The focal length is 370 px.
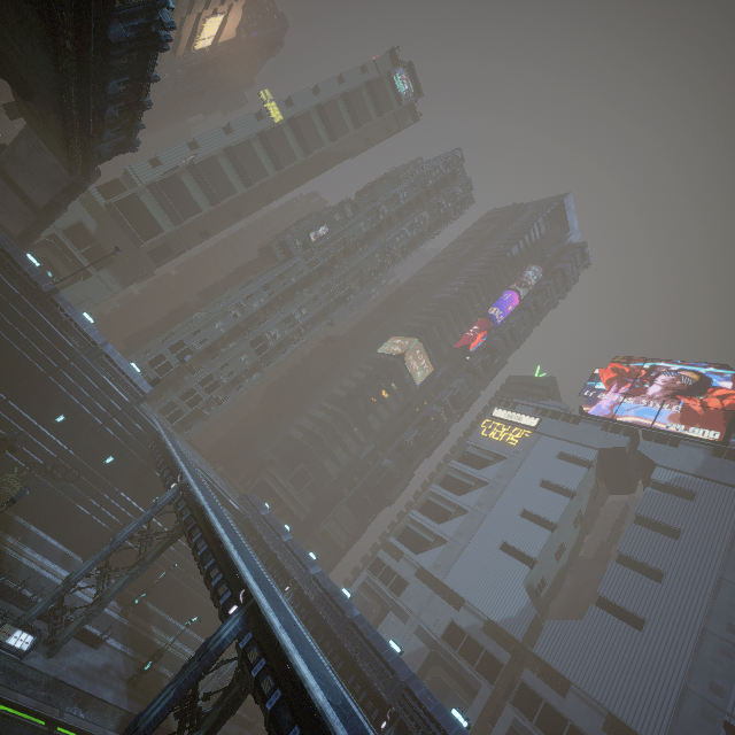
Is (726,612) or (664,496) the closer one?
(726,612)

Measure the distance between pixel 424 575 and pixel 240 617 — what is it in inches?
1842

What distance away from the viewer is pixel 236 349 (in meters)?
54.8

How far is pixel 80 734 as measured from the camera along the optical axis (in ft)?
69.3

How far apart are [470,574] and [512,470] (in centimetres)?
1857

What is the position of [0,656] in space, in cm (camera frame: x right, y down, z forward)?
(-1988, 1565, 1991)

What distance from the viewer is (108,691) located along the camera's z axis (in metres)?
24.0

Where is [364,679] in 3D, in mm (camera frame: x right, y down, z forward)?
(-192, 20800, 24516)

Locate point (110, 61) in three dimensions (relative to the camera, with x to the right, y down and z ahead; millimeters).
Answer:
(-10395, -12395, 14883)

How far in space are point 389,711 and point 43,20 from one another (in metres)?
37.4

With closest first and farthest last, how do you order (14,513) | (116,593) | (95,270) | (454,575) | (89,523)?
(116,593), (14,513), (89,523), (95,270), (454,575)

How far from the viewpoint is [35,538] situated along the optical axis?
99.8 ft

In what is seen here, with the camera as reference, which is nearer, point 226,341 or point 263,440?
point 226,341

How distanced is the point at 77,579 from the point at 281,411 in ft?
167

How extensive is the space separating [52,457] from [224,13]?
72.6 metres

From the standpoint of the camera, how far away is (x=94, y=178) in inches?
1188

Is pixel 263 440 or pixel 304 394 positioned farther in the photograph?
pixel 304 394

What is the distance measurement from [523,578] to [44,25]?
62267 mm

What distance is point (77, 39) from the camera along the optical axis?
1389 cm

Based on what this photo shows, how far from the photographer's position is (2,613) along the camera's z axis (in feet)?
72.1

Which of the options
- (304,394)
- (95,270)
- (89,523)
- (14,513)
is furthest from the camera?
(304,394)

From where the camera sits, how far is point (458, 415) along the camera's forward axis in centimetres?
7788

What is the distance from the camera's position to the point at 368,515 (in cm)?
6944
